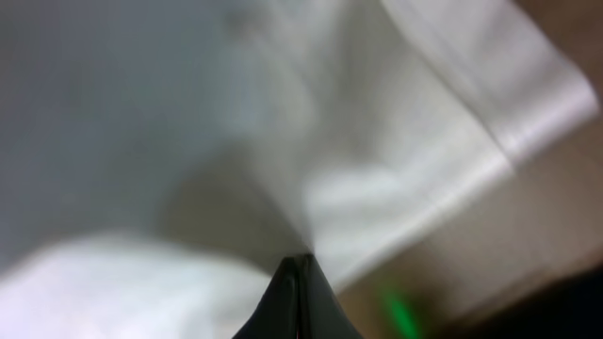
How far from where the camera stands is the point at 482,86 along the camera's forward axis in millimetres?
78

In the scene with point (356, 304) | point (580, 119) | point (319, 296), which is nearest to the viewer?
point (319, 296)

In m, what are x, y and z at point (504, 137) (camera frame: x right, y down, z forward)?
(0.062, -0.009, 0.091)

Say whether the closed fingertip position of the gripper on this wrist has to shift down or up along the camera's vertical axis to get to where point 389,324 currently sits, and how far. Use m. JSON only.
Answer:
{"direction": "down", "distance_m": 0.040}

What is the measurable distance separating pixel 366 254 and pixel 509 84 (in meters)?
0.068

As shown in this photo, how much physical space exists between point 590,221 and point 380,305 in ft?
0.307

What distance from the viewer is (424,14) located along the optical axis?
0.219 ft

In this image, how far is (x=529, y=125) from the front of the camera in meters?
0.090

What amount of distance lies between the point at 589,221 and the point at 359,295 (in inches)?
3.94

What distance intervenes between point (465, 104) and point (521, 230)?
7.4 cm

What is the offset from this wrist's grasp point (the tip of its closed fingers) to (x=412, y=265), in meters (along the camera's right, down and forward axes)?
(0.045, 0.003, 0.025)

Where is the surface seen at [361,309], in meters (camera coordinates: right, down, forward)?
(0.027, 0.061, 0.132)

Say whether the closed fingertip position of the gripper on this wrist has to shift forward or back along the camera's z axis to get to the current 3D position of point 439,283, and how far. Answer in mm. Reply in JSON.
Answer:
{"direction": "forward", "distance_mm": 38}

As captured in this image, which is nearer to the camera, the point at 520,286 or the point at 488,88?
the point at 488,88

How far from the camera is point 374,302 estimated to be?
13.1 cm

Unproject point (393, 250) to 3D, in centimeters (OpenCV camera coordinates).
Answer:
(3.5, 3.0, 11.2)

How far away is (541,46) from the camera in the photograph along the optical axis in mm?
76

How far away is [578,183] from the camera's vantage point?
110 millimetres

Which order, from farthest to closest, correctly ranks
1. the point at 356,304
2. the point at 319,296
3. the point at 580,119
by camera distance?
the point at 356,304
the point at 580,119
the point at 319,296

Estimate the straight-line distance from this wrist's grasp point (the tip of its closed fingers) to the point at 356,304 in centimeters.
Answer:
4.9

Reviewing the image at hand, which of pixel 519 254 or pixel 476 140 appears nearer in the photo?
pixel 476 140

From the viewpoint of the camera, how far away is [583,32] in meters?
0.075

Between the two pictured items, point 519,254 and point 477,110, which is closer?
point 477,110

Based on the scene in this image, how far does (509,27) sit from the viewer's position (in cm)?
7.1

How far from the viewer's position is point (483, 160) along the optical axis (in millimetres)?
94

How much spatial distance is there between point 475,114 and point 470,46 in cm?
1.9
